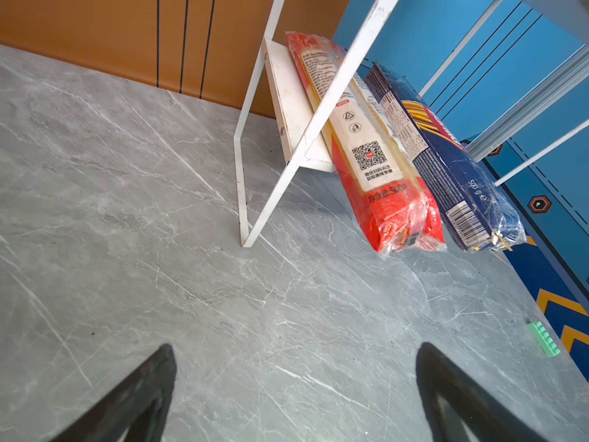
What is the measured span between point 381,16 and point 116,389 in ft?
0.638

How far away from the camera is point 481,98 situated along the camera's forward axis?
62.6 cm

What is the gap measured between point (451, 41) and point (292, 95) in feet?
1.455

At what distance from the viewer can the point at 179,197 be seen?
1.093 feet

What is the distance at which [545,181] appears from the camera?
628 mm

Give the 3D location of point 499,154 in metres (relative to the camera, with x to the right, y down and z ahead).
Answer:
(0.604, -0.183, 0.720)

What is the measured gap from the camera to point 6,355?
0.656 ft

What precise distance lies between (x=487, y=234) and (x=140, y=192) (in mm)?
386

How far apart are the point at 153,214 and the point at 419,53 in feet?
1.859

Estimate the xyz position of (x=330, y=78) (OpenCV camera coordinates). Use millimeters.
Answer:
(38, -141, 259)

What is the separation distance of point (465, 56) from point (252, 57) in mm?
457

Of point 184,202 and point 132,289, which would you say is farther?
point 184,202

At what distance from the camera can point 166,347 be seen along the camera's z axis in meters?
0.090

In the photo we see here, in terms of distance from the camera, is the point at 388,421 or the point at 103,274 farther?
the point at 388,421

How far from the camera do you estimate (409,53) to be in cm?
49.4

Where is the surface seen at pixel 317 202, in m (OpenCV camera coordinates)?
(0.040, -0.031, 0.441)

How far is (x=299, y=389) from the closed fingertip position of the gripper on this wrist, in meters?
0.219

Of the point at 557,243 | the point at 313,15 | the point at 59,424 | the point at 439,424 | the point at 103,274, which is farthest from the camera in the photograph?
the point at 557,243

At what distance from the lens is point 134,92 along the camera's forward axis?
0.396 meters

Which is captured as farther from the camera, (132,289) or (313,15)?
(313,15)

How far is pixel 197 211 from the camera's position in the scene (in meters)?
0.334

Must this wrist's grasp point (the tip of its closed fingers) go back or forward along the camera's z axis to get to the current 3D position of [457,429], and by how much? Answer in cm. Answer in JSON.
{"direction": "back", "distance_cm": 1.7}

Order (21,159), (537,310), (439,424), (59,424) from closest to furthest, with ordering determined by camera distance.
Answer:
(439,424) < (59,424) < (21,159) < (537,310)

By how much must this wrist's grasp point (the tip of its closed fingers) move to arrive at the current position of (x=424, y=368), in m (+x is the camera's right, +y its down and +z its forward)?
(0.048, 0.001, -0.004)

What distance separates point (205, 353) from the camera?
10.09 inches

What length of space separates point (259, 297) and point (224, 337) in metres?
0.059

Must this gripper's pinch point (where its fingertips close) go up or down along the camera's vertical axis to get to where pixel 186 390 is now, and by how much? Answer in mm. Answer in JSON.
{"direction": "down", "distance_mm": 99}
